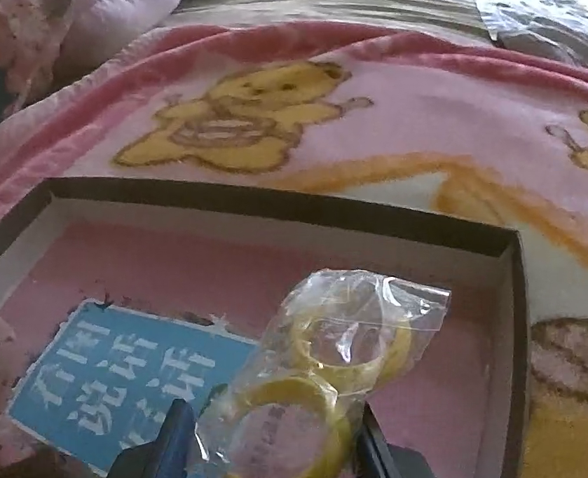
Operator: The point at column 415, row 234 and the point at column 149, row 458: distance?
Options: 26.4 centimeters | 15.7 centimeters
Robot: 15.7 centimeters
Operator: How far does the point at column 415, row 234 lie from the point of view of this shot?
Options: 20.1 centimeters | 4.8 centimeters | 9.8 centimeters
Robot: 20.1 centimeters
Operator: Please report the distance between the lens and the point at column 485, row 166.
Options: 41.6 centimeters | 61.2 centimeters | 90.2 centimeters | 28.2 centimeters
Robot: 28.2 centimeters
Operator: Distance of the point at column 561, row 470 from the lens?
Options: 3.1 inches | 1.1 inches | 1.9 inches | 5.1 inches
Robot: 5.1 inches
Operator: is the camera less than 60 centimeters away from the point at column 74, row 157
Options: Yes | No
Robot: Yes
